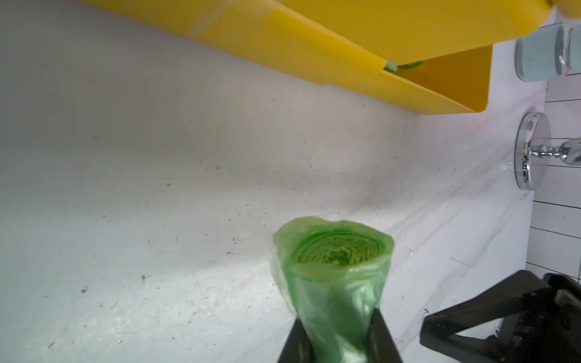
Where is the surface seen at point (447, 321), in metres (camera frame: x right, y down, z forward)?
(0.090, 0.076, 0.142)

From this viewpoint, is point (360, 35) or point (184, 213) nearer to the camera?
point (360, 35)

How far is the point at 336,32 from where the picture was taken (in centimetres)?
11.1

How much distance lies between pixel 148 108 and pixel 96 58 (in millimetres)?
28

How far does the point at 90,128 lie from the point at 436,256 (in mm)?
362

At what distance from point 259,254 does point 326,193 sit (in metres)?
0.069

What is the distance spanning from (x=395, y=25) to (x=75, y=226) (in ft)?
0.554

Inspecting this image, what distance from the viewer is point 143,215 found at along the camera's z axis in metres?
0.161

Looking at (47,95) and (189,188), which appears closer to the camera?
(47,95)

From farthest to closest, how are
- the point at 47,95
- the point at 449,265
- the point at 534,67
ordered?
the point at 534,67 > the point at 449,265 > the point at 47,95

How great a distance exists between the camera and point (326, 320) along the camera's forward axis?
0.256ft

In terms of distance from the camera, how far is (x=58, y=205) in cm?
14.4

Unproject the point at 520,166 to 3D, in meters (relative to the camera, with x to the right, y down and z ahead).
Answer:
(0.437, -0.026, 0.438)

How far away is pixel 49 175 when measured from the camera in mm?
141

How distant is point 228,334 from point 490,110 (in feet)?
1.448

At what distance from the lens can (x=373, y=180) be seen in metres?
0.250

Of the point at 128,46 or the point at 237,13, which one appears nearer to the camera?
the point at 237,13

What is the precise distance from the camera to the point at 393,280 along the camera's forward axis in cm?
28.5

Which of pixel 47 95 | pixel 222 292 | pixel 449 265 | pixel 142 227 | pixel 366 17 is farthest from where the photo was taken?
pixel 449 265

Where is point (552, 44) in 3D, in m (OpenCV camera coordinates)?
(0.411, -0.202, 0.346)

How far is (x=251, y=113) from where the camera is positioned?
7.15 inches

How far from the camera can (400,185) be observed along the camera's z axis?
27.2cm

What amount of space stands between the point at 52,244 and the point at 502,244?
0.611 metres
